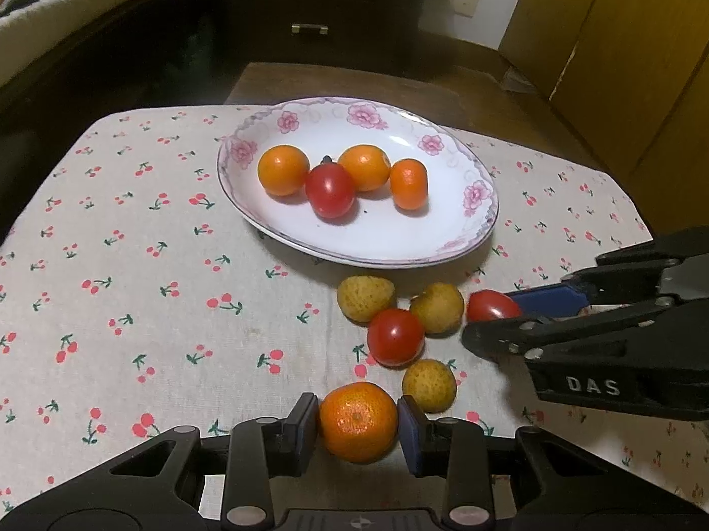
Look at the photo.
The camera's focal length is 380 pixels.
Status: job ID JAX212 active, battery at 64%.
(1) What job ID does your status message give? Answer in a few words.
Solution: The job ID is JAX212.
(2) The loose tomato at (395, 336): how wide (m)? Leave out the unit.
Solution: 0.028
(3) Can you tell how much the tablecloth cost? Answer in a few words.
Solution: No, I can't tell its price.
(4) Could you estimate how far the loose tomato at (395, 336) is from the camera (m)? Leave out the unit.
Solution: 0.177
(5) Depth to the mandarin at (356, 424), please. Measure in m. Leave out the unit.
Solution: 0.138
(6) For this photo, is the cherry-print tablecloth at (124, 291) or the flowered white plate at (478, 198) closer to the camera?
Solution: cherry-print tablecloth
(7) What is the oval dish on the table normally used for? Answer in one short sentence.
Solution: It is normally used for serving food.
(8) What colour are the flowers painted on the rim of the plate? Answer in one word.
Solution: Pink
